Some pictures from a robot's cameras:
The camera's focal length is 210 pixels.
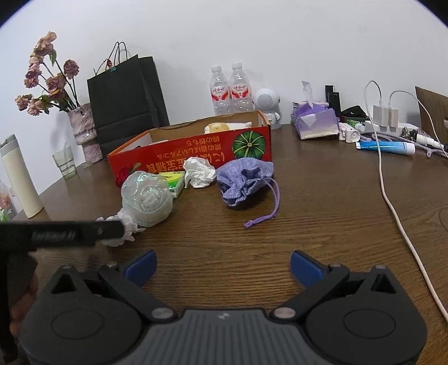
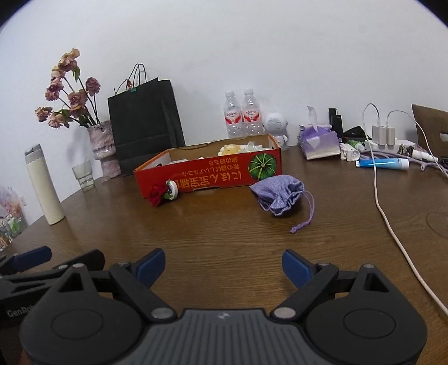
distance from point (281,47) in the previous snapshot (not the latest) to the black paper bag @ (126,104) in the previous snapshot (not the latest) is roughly 54.0 centimetres
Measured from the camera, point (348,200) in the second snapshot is 30.5 centimetres away.
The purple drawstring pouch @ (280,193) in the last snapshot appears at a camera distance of 28.8 centimetres.
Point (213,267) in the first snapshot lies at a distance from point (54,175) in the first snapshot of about 123.3 centimetres.
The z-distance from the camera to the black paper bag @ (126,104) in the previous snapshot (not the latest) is 57.0 centimetres.
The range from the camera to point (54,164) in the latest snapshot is 94.7 centimetres.
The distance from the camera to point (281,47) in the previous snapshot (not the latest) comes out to 52.2 centimetres.
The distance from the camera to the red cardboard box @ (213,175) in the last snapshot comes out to 42.8 centimetres.
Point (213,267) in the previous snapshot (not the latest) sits 18.5 centimetres from the camera.
